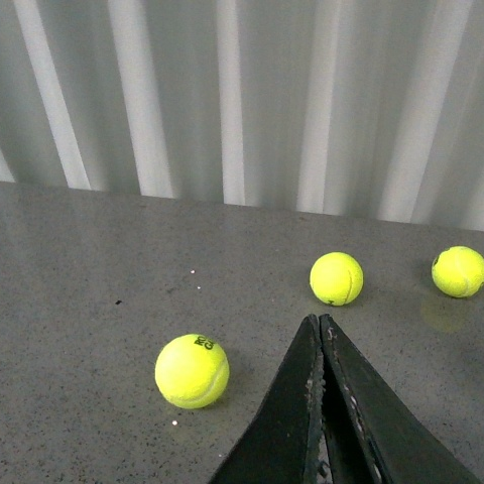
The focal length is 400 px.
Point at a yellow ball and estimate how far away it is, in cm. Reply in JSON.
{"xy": [191, 370], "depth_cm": 34.3}
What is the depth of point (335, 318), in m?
0.490
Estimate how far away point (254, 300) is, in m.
0.508
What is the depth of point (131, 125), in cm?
66.4
